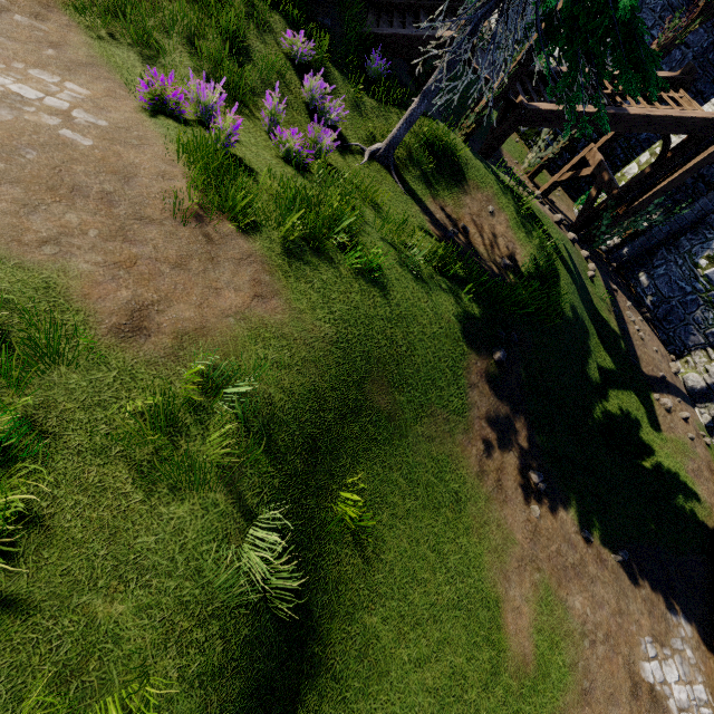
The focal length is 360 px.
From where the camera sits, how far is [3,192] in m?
3.46

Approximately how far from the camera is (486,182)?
9.66 meters

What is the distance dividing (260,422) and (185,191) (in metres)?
3.16

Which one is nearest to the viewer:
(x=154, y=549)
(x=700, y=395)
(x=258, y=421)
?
(x=154, y=549)

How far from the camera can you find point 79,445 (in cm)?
287

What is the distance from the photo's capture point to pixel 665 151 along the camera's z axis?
1128cm

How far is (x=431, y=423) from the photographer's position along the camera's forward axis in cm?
579

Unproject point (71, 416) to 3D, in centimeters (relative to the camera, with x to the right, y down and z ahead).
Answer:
(-233, 49, 292)

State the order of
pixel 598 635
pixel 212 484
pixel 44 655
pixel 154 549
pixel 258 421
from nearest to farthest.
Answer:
pixel 44 655
pixel 154 549
pixel 212 484
pixel 258 421
pixel 598 635

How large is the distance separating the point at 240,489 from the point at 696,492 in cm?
1164

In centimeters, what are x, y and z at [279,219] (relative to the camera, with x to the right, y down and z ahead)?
(-113, -201, 520)

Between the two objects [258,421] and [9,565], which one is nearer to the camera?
[9,565]

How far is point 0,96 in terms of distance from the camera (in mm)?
4215

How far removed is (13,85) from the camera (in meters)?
4.48

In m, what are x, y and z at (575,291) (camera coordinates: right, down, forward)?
(6.13, -1.83, 10.03)

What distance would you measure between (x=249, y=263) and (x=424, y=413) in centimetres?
343

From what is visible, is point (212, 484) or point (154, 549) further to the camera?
point (212, 484)

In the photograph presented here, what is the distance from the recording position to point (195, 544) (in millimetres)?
2941

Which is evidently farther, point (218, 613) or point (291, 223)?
point (291, 223)

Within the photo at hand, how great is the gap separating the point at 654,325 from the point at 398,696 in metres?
15.6

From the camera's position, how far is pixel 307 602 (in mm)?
3764

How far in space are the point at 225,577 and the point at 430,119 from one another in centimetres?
1063

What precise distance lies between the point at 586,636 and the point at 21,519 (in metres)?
7.52
